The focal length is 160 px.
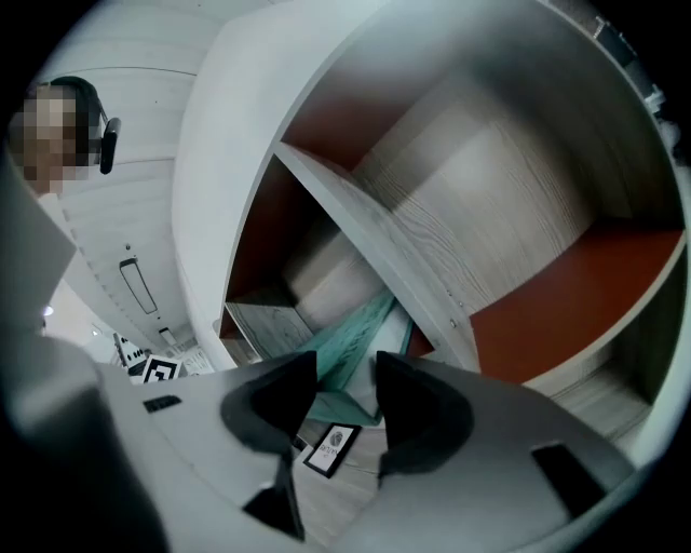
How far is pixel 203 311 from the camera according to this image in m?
1.129

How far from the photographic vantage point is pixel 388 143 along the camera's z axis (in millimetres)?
175

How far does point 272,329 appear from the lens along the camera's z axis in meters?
0.317

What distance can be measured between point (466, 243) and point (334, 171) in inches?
6.90

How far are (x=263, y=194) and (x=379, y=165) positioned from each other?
15.0cm

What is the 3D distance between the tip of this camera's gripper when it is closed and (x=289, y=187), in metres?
0.172

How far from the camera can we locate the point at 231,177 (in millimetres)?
366

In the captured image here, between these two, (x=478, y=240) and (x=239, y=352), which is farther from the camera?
(x=239, y=352)

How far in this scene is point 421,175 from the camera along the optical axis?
171 mm

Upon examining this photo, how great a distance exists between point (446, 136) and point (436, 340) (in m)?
0.220

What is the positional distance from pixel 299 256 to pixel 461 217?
0.279 metres

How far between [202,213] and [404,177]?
31.59 inches

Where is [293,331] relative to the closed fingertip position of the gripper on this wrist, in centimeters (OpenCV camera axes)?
(-10.9, 7.5, 23.8)

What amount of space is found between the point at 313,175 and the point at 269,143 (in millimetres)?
295

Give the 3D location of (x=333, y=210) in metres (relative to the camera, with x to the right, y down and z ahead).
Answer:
(-0.008, -0.042, 0.103)

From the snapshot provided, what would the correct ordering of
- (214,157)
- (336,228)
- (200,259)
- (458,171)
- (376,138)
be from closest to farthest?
(458,171) < (376,138) < (336,228) < (214,157) < (200,259)

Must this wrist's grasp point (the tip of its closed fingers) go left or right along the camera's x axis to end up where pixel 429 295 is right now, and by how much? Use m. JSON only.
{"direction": "right", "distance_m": 0.072}

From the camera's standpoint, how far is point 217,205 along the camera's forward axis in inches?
17.72

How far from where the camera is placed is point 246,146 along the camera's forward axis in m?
0.303

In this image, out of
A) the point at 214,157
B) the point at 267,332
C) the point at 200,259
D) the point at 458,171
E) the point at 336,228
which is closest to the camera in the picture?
the point at 458,171

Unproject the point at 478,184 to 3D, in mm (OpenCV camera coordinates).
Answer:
(154, -103, 141)

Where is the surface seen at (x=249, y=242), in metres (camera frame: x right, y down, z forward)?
(-0.129, -0.043, 0.200)

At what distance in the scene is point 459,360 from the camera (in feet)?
0.317

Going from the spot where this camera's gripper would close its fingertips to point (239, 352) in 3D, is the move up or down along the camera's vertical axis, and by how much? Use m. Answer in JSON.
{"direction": "down", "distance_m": 0.220}

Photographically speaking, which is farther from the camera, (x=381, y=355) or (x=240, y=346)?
(x=240, y=346)

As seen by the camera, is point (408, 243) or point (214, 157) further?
point (214, 157)

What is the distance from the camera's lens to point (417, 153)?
0.539 feet
